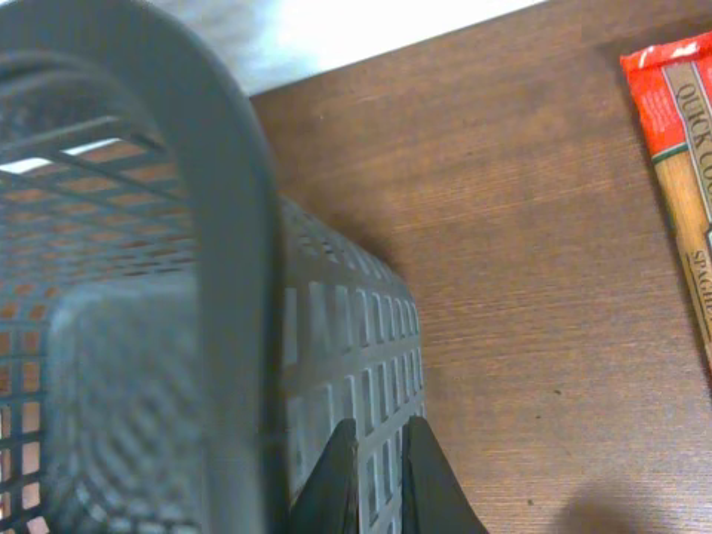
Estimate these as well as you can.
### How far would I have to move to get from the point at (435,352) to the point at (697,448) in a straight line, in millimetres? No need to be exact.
My estimate is 177 mm.

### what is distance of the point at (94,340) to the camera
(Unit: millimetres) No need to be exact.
Close to 443 mm.

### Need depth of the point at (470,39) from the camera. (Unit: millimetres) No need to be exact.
Approximately 363 mm.

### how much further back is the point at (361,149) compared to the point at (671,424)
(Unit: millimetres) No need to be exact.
Estimated 102 mm.

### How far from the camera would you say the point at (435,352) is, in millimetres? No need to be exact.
Around 355 mm.

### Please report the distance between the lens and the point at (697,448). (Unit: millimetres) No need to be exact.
It's 285 mm away.

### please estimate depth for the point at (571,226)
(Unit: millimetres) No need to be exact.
Estimated at 324 mm.

